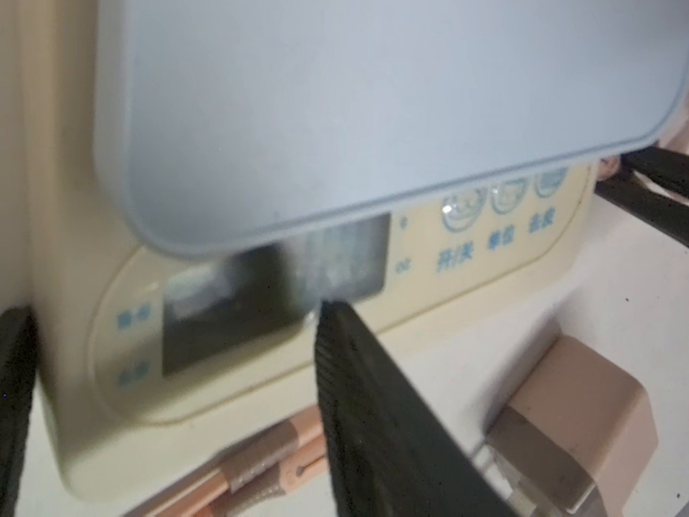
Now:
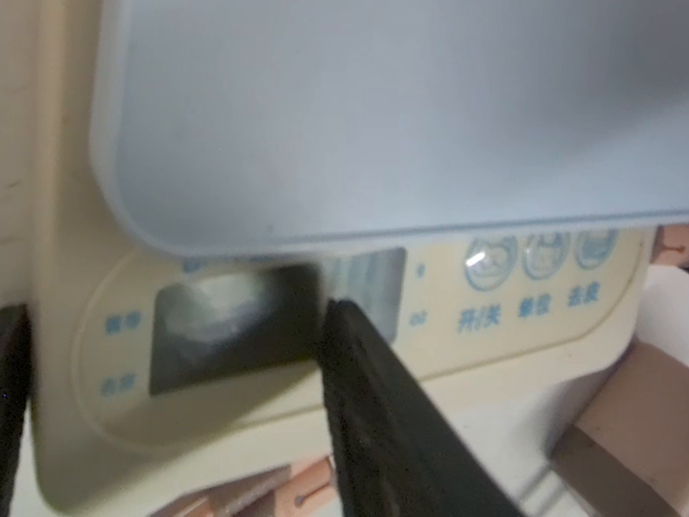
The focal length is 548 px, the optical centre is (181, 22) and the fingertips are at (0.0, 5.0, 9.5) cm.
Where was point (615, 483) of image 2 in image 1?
[541, 455]
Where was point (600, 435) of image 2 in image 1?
[531, 414]
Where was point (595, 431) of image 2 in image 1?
[527, 410]
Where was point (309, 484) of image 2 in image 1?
[308, 456]
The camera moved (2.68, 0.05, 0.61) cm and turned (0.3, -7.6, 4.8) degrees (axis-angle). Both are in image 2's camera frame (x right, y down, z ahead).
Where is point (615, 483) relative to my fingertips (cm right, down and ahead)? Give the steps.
Match in image 1: (541, 455)
Lens distortion: small
Corrected for the turn = (541, 455) rotated by (-0.3, 7.6, -4.8) degrees = (699, 470)
Shift in x = 699 − 615 = 84 px
Pixels from centre = 699 − 181 = 518 px
Depth = (focal length × move right − pixels from centre × move ahead) / shift = (548 × 2.68 − 518 × 0.61) / 84 = (1468.64 − 315.98) / 84 = 1152.66 / 84 = 13.7 cm
Right of the camera ≈ 10.9 cm
Down from the camera ≈ 10.8 cm
From the fingertips = (right, down, depth) − fingertips = (10.9, 10.8, 13.7) − (0.0, 5.0, 9.5) = (10.9, 5.8, 4.2) cm
Between the fingers? no
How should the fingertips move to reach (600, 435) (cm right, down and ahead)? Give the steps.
Match in image 1: (531, 414)
Lens distortion: small
Corrected for the turn = (531, 414) rotated by (-0.3, 7.6, -4.8) degrees = (682, 424)
Shift in x = 682 − 600 = 82 px
Pixels from centre = 682 − 181 = 501 px
Depth = (focal length × move right − pixels from centre × move ahead) / shift = (548 × 2.68 − 501 × 0.61) / 82 = (1468.64 − 305.61) / 82 = 1163.03 / 82 = 14.2 cm
Right of the camera ≈ 10.9 cm
Down from the camera ≈ 10.1 cm
From the fingertips = (right, down, depth) − fingertips = (10.9, 10.1, 14.2) − (0.0, 5.0, 9.5) = (10.9, 5.1, 4.7) cm
Between the fingers? no
